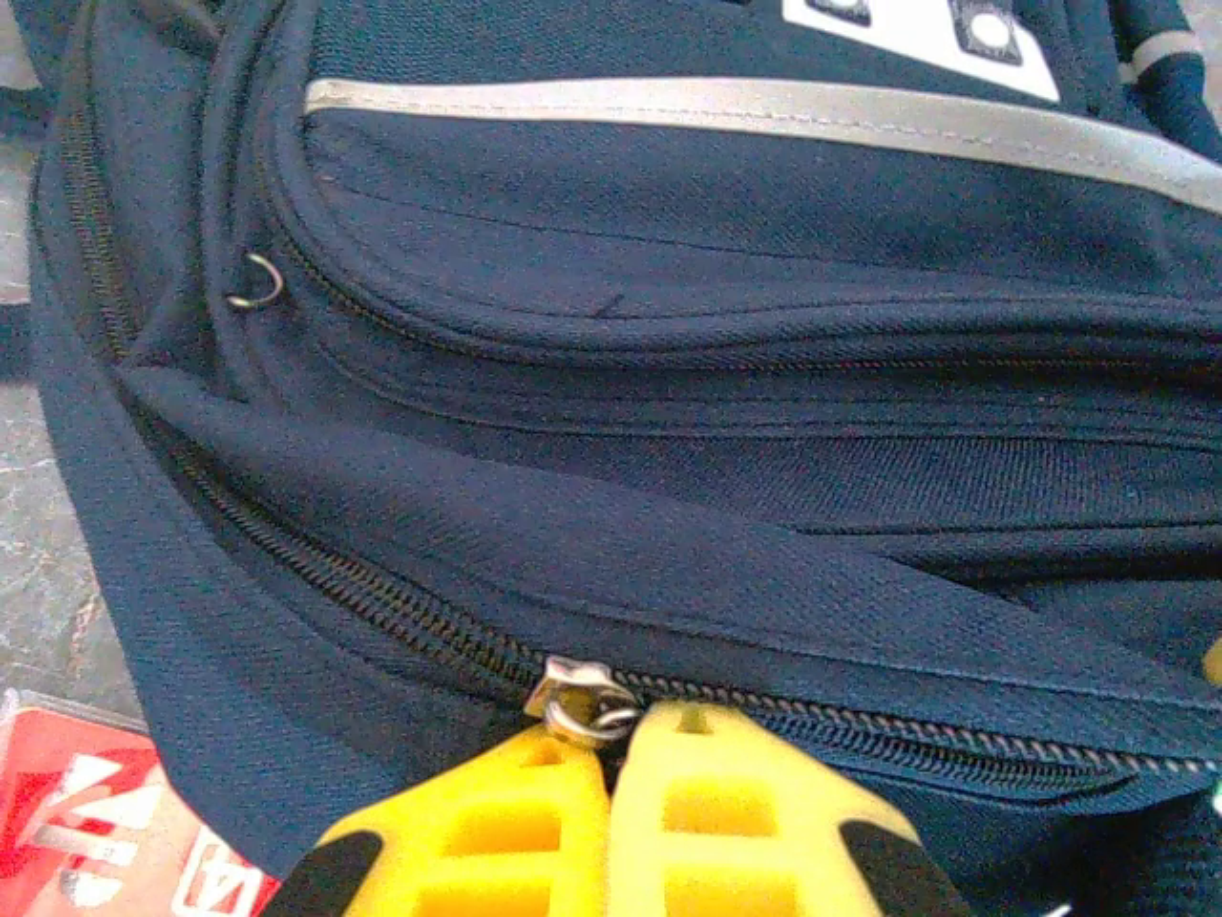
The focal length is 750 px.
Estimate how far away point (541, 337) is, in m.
0.104
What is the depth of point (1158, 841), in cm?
9.6
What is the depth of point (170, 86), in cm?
14.8
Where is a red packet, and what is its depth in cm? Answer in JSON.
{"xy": [100, 841], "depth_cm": 18.9}
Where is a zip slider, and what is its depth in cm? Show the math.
Position in the image: (579, 702)
Endpoints: (540, 682), (633, 726)
Size in the image = sqrt((633 - 540)^2 + (726 - 682)^2) = 103 px
Actual size: about 1.1 cm
Depth = focal length * actual size / size in the image = 750 * 1.1 / 103 = 8.0 cm
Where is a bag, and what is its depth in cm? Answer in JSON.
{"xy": [745, 354], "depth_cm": 10.5}
